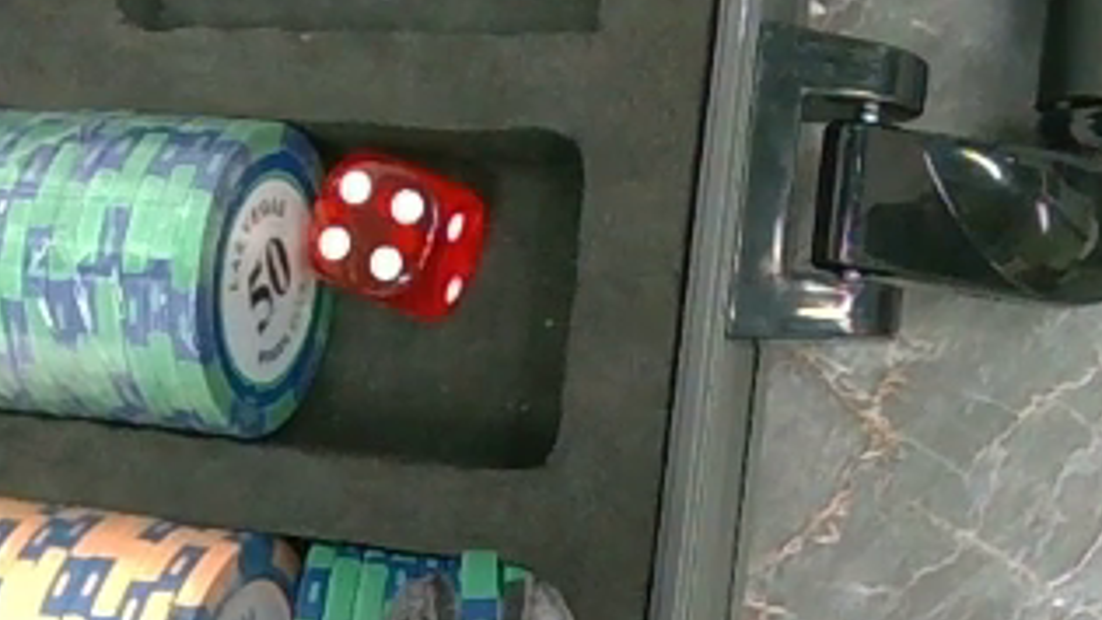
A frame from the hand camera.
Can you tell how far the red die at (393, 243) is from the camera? I'd estimate 0.190 meters.
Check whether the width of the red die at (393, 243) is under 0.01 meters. No
